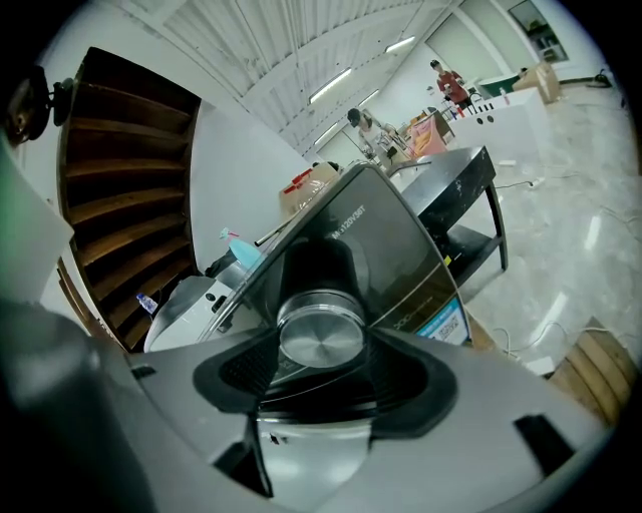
farther of the surface at [180, 232] and the surface at [245, 129]: the surface at [180, 232]
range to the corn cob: corn cob not visible
the surface at [374, 301] depth estimate: 105 mm
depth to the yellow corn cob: not in the image
the dial depth (from camera): 86 mm
